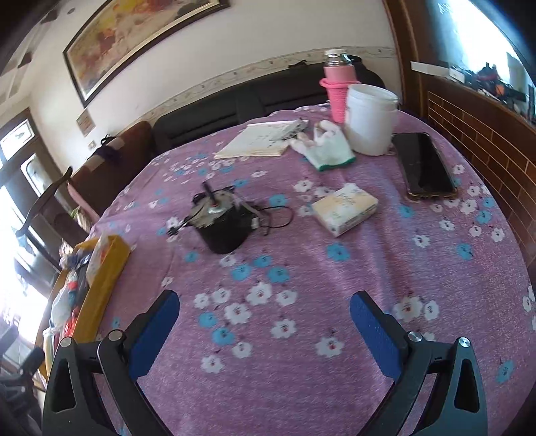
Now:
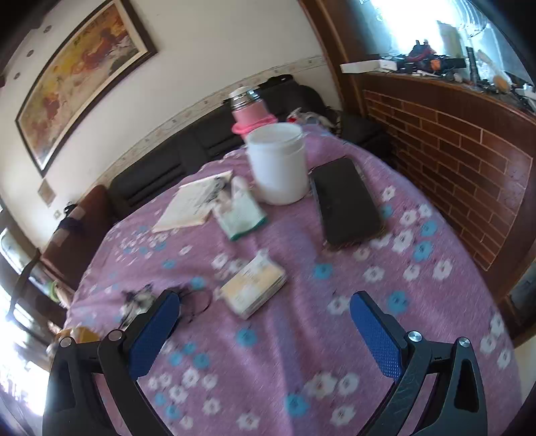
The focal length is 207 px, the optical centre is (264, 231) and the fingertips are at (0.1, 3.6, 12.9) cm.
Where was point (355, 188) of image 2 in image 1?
[433, 158]
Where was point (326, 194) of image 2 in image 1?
[408, 155]
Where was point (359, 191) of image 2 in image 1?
[436, 160]
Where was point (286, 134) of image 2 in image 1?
[385, 94]
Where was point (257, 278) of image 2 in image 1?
[353, 200]
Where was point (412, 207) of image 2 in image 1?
[477, 184]
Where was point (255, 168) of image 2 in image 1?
[350, 116]
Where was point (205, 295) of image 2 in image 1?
[286, 212]
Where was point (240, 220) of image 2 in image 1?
[328, 155]
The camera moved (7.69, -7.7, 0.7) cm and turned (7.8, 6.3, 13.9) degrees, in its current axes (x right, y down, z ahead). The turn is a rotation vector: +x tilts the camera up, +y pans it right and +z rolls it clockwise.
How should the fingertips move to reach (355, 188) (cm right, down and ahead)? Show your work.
In image 1: (433, 158)
Lens distortion: too large to triangulate
Depth by eye ≈ 25.6 cm
Right of the camera ≈ 12.3 cm
Down from the camera ≈ -5.8 cm
Offset = (right, down, depth) - fingertips = (12.3, -5.8, 25.6) - (0.1, 3.6, 12.9) = (12.2, -9.4, 12.7) cm
Would the fingertips close on that exact spot? no
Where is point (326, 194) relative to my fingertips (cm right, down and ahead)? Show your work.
In image 1: (408, 155)
Lens distortion: too large to triangulate
Depth by eye ≈ 27.7 cm
Right of the camera ≈ 8.6 cm
Down from the camera ≈ -5.2 cm
Offset = (right, down, depth) - fingertips = (8.6, -5.2, 27.7) - (0.1, 3.6, 12.9) = (8.5, -8.8, 14.8) cm
Would the fingertips close on that exact spot? no
